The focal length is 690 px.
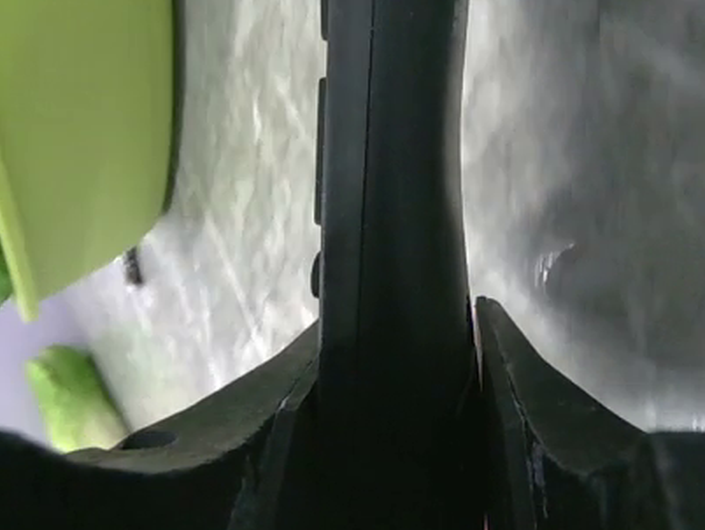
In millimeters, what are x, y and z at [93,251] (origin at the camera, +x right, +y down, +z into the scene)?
(-122, -7, 347)

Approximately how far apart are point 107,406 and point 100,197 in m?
0.68

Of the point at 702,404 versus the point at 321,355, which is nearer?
the point at 321,355

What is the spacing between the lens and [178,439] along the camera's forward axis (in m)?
0.08

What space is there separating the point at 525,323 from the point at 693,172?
61 millimetres

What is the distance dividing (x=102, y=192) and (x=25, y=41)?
91 mm

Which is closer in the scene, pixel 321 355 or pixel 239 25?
pixel 321 355

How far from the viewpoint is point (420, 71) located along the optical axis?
9.0cm

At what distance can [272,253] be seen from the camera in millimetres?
276

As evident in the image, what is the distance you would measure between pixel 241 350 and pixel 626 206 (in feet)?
0.89

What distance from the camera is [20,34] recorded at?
21.9cm

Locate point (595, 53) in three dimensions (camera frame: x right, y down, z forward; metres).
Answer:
(0.042, -0.036, 0.113)

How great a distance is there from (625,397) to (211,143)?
0.21 metres

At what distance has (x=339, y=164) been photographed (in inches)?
3.62

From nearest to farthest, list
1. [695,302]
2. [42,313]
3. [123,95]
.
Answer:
[695,302], [123,95], [42,313]

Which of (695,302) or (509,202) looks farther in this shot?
(509,202)

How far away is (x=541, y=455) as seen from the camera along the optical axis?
6.7 centimetres

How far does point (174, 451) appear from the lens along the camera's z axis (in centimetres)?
7.1

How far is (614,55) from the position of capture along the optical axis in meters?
0.11

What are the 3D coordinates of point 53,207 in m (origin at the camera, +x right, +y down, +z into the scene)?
(-0.116, -0.023, 0.285)

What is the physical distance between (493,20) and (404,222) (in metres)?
0.06

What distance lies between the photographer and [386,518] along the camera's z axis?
0.324 feet

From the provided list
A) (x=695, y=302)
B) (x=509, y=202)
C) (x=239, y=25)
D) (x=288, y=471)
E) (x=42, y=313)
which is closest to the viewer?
(x=288, y=471)
